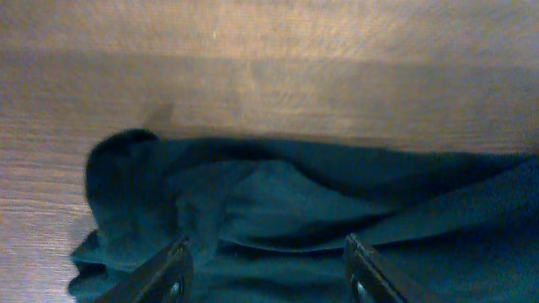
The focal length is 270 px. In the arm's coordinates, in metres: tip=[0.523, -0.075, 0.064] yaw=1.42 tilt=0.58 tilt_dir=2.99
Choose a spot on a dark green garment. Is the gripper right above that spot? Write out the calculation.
Dark green garment: at (266, 199)
Going straight down, the gripper lands at: (267, 223)
Offset right in the image ≈ -0.001 m
Offset up in the image ≈ 0.015 m
Image right, in the arm's axes = (cos(yaw), sin(yaw)) = (cos(1.42), sin(1.42)) = (0.150, 0.989)
Image up, in the arm's axes = (-sin(yaw), cos(yaw)) = (-0.989, 0.150)
Move = offset right · image right + offset up · image up = -0.001 · (0.150, 0.989) + 0.015 · (-0.989, 0.150) = (-0.015, 0.001) m
New position = tip + move = (0.523, -0.075) + (-0.015, 0.001) = (0.508, -0.074) m
Distance to move = √((-0.015)² + 0.001²) = 0.015 m
Lined up (within 0.02 m)? 0.015 < 0.02, so yes
